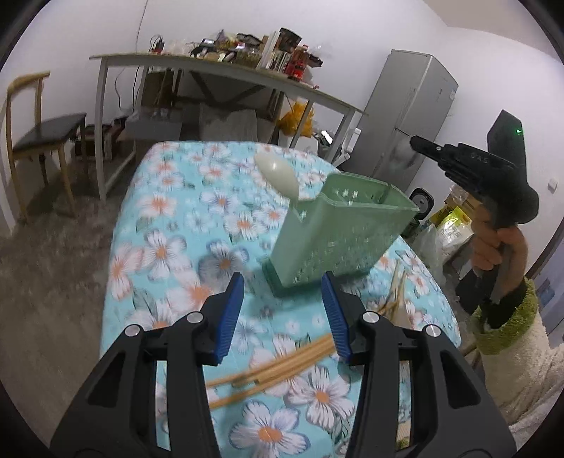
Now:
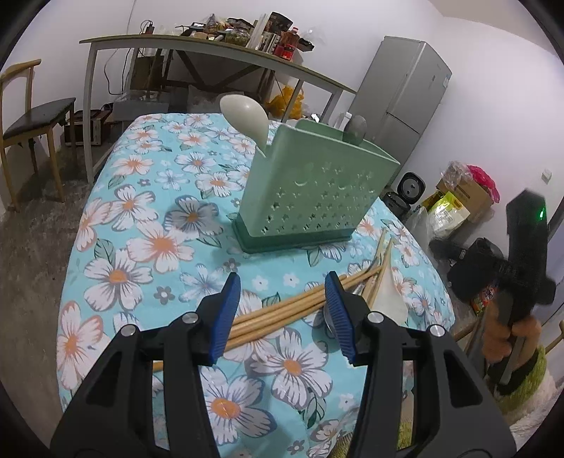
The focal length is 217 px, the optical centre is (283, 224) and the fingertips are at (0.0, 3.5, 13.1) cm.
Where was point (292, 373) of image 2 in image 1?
[322, 402]
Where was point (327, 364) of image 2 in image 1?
[350, 392]
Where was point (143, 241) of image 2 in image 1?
[181, 292]
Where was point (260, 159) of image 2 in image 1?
[295, 220]
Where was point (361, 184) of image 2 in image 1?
[383, 232]
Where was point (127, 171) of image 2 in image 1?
[153, 213]
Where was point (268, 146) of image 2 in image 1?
[304, 215]
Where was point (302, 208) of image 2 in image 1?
[330, 258]
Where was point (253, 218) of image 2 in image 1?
[287, 271]
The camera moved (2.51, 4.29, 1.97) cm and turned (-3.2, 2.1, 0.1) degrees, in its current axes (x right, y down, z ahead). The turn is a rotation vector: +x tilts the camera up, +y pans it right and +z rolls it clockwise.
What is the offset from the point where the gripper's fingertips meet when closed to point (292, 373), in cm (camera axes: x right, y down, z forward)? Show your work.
Same point in image 1: (322, 402)
Lens distortion: too large to triangulate
Estimated depth ~ 14.7 cm
Right of the camera ~ 0.8 cm
Down from the camera ~ 12.3 cm
Offset = (right, down, depth) - fingertips = (0.8, 12.3, 14.7) - (0.0, 3.5, 13.1) = (0.8, 8.8, 1.6) cm
If I closed now, would that point be between the fingertips? no
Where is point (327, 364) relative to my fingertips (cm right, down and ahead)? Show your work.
Same point in image 1: (350, 392)
Lens distortion: too large to triangulate
Estimated depth ~ 16.1 cm
Right of the camera ~ 3.9 cm
Down from the camera ~ 12.5 cm
Offset = (right, down, depth) - fingertips = (3.9, 12.5, 16.1) - (0.0, 3.5, 13.1) = (3.9, 9.0, 3.0) cm
If I closed now, would that point be between the fingertips? no
